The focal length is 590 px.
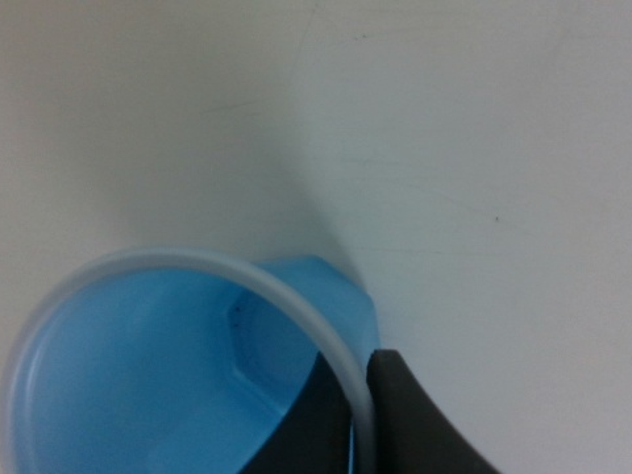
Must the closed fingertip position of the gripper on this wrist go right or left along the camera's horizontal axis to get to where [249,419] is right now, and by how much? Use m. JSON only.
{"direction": "left", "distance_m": 0.028}

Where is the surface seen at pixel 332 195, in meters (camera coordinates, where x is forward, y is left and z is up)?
(0.180, -0.005, 0.013)

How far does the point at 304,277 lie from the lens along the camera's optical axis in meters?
0.181

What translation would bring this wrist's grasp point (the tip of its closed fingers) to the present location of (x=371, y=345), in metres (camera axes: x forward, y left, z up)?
(0.060, -0.008, -0.001)

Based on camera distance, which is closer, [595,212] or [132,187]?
[595,212]

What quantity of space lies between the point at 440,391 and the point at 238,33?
12.4 cm

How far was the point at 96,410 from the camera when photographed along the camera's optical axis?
15.2 centimetres

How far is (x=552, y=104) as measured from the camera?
16.5 centimetres

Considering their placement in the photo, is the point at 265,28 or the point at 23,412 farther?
the point at 23,412

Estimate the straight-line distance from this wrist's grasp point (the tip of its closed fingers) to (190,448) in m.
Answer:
0.066

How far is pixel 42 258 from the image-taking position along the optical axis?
0.201 m

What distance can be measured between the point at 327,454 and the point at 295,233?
10.9 centimetres

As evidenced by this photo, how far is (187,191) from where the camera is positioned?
188 millimetres

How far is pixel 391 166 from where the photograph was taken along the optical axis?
0.175 meters

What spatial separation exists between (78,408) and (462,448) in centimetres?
10.6

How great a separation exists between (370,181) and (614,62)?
0.073m

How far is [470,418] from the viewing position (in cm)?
17.9

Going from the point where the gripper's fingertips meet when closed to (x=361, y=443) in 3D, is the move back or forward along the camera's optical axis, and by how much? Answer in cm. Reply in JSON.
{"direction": "back", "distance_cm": 2.0}

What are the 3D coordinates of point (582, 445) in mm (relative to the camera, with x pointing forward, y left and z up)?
(174, -78, -61)

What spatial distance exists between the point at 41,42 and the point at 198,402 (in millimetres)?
123

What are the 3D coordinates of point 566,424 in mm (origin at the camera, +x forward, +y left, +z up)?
(174, -73, -55)

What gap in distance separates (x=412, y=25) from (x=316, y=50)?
28mm

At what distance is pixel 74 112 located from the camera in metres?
0.192

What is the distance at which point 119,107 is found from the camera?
189mm

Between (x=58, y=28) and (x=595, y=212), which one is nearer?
(x=595, y=212)
